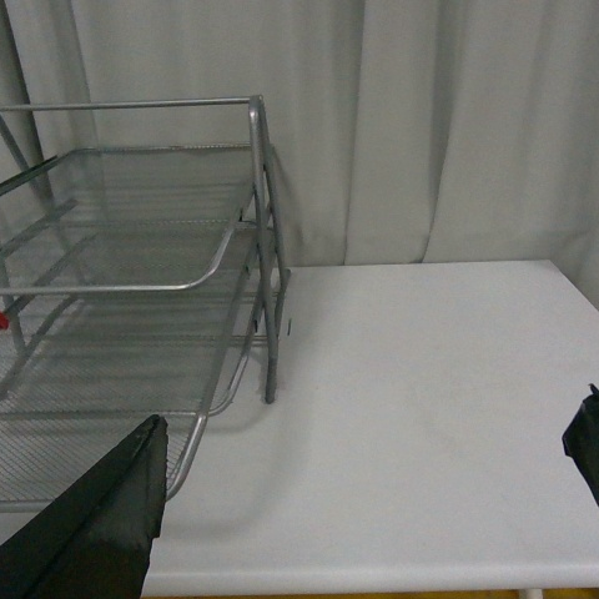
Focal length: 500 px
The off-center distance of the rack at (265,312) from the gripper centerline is 6 centimetres to the left.
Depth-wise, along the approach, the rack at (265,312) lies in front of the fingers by 38 centimetres.
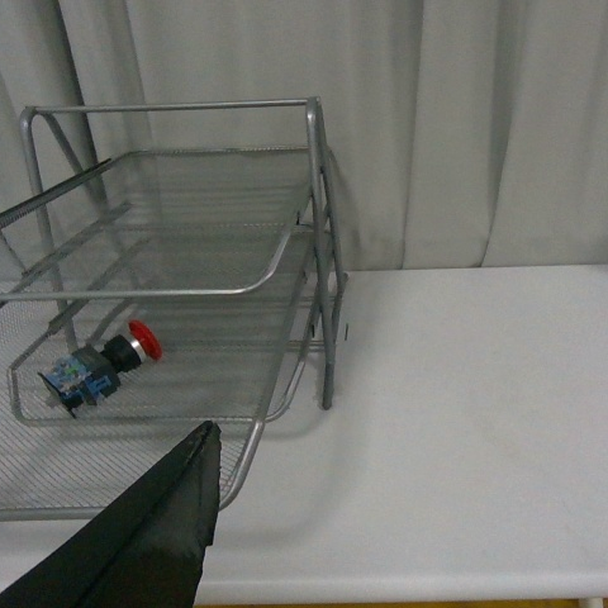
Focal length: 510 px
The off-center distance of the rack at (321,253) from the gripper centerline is 5 centimetres to the left.
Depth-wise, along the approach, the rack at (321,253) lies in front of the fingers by 38 centimetres.
